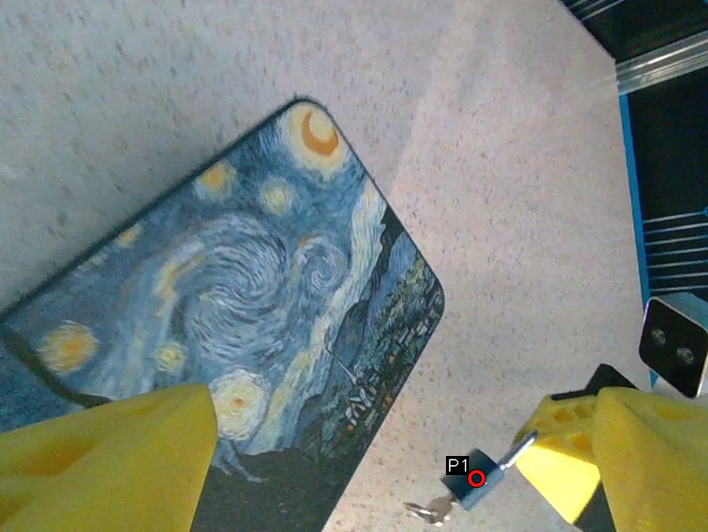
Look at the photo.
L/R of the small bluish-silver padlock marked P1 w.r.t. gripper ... right
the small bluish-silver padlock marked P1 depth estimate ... 222 millimetres
